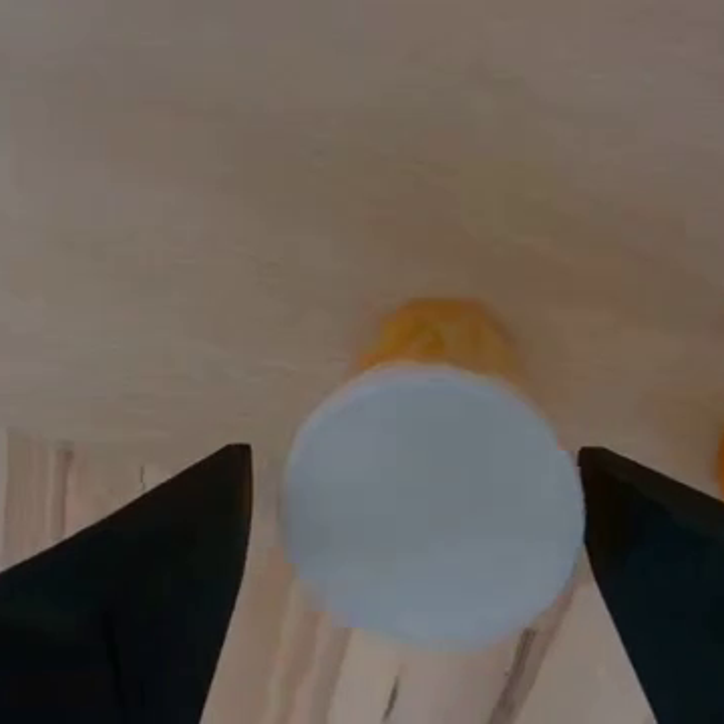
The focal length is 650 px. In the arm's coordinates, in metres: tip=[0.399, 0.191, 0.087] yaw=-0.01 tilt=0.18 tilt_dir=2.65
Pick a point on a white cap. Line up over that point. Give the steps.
White cap: at (433, 493)
Spot straight below the gripper: (428, 481)
Offset right in the picture: about 0.001 m
Offset up in the picture: about 0.007 m
Picture right, in the arm's axes = (cos(yaw), sin(yaw)) = (cos(-0.01), sin(-0.01)) = (1.000, -0.010)
Picture up, in the arm's axes = (-sin(yaw), cos(yaw)) = (0.010, 1.000)
Move = offset right * picture right + offset up * picture up = 0.001 * (1.000, -0.010) + 0.007 * (0.010, 1.000) = (0.001, 0.007) m
Goal = tip + move = (0.399, 0.191) + (0.001, 0.007) = (0.400, 0.198) m
Distance to move = sqrt(0.001^2 + 0.007^2) = 0.007 m
Lined up already (within 0.02 m)? 0.007 < 0.02, so yes
